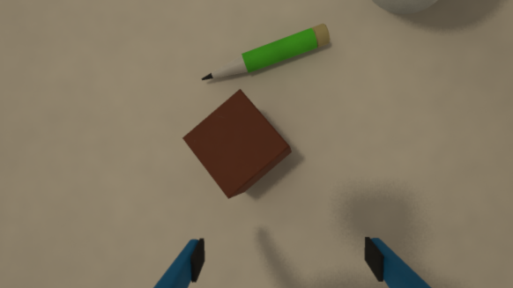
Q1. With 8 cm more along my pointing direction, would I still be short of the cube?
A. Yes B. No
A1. B

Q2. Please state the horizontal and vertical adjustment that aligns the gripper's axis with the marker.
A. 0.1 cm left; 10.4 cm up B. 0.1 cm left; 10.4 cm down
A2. A

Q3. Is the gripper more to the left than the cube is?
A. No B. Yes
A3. A

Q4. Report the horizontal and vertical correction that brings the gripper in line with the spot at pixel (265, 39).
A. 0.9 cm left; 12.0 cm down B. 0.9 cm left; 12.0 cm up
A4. B

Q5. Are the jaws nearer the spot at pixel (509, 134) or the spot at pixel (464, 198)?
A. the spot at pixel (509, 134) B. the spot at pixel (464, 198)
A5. B

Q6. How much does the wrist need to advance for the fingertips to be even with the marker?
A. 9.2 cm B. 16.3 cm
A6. A

